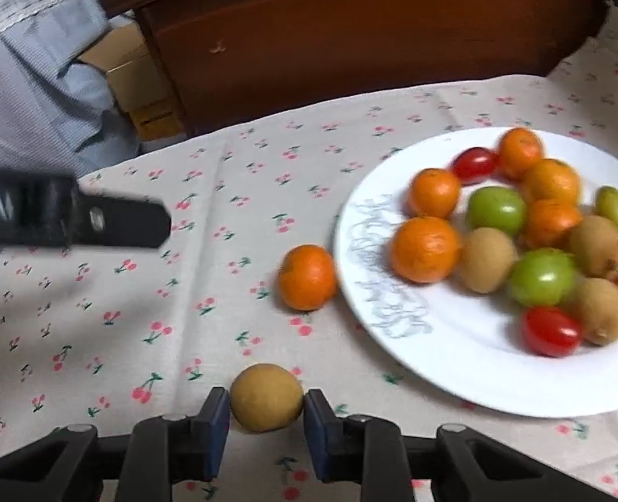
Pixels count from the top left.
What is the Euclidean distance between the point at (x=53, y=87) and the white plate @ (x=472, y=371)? 593 mm.
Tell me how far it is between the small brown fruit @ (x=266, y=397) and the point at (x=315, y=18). 334 mm.
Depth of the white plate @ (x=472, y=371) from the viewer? 156 mm.
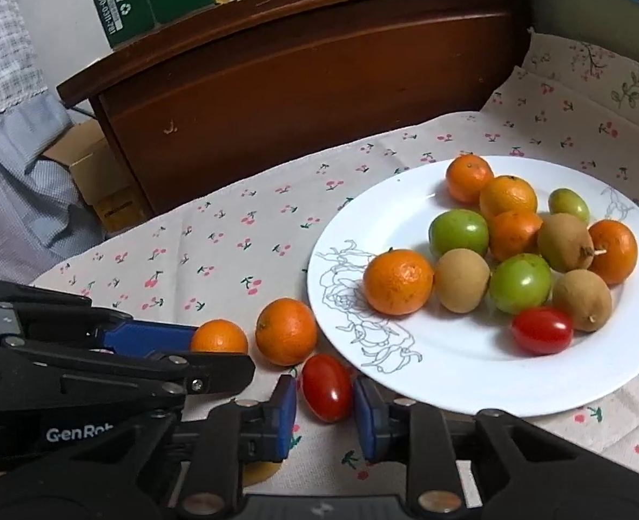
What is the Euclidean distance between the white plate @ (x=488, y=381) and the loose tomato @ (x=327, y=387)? 63 mm.
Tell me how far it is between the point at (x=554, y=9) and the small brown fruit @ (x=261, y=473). 435 mm.
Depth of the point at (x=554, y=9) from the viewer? 282 mm.
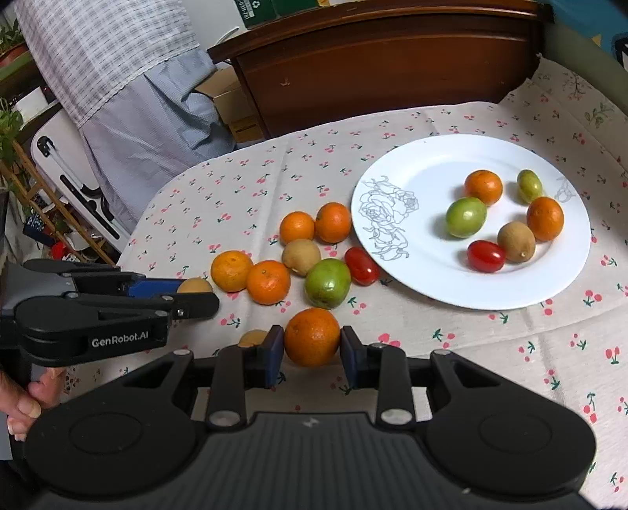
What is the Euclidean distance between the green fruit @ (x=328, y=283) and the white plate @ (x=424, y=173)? 149 mm.
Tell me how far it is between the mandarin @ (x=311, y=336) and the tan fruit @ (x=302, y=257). 82 mm.
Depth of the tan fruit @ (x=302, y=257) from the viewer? 206 mm.
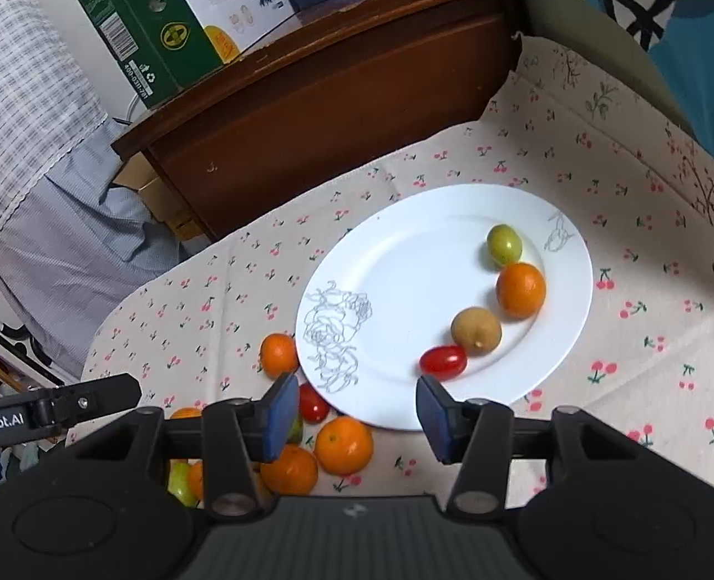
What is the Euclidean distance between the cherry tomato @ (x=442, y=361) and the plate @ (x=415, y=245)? 120 mm.
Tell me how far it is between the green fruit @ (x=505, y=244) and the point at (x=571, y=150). 126 mm.
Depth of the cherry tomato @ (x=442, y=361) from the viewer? 218 mm.
